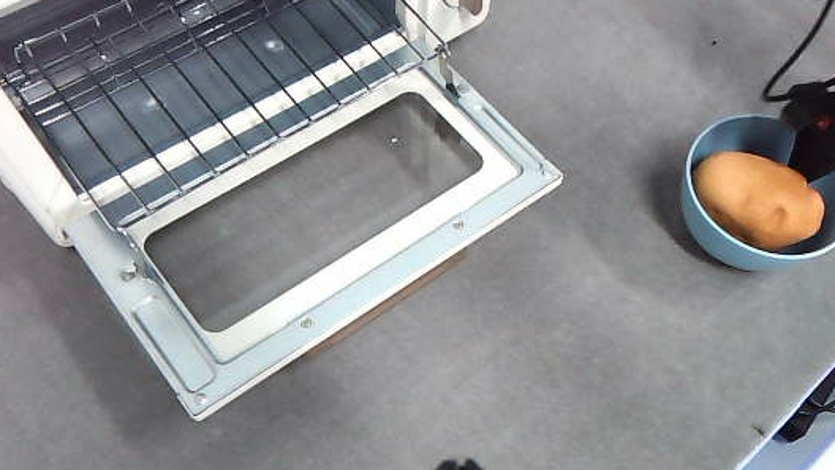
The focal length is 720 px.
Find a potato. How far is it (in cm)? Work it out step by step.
Location: (759, 200)
Edge pixels: (697, 169), (818, 230)
Apparent span = sqrt((818 - 697)^2 + (230 - 169)^2) = 136 px
Physical span ≈ 9.2 cm
Depth = focal length * physical span / apparent span = 720 * 9.2 / 136 = 48.7 cm
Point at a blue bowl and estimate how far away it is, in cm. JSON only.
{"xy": [756, 133], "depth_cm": 52.9}
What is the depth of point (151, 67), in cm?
51.6
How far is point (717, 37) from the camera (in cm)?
62.7
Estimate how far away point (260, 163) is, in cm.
49.2
